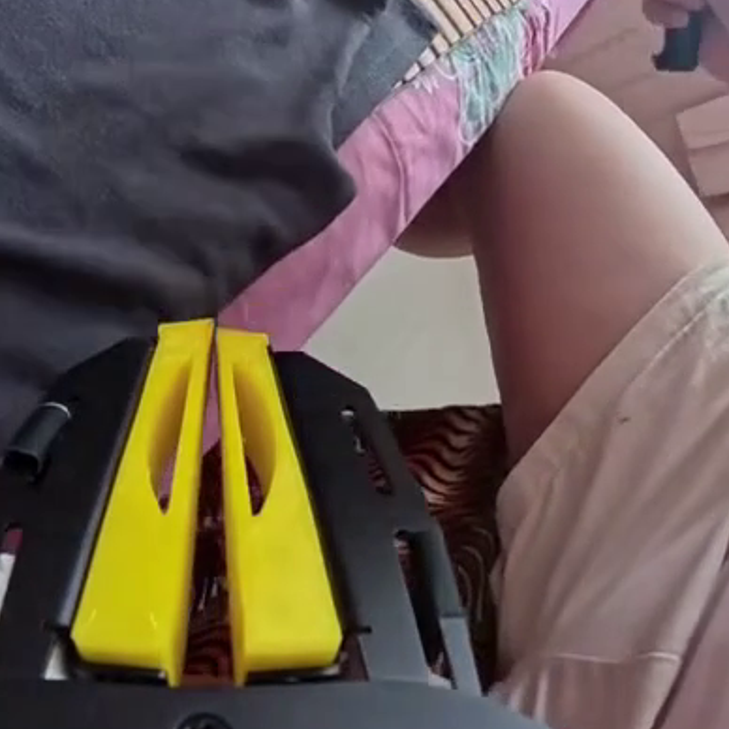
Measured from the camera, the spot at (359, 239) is 359 mm away.
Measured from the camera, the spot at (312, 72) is 300 mm away.
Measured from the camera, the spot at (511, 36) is 530 mm away.
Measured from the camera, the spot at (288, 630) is 65 mm away.
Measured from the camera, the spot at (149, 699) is 49 mm away.
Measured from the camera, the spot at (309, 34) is 304 mm away.
